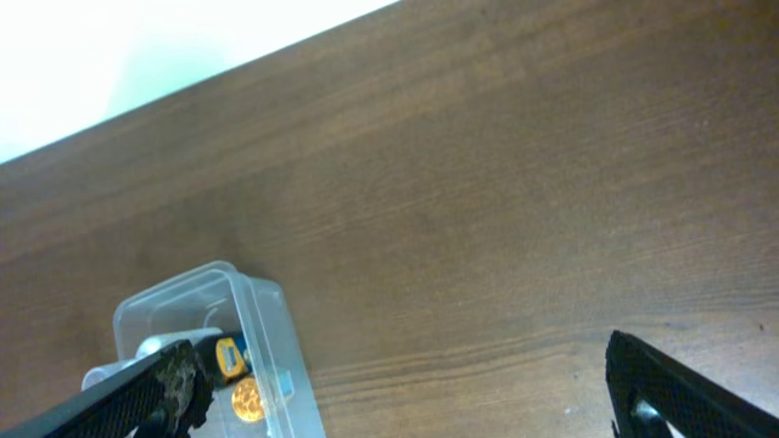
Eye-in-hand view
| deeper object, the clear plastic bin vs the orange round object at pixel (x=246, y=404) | The clear plastic bin |
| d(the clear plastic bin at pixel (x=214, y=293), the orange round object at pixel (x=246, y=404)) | 0.122 m |
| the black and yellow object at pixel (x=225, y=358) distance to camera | 0.365 m |
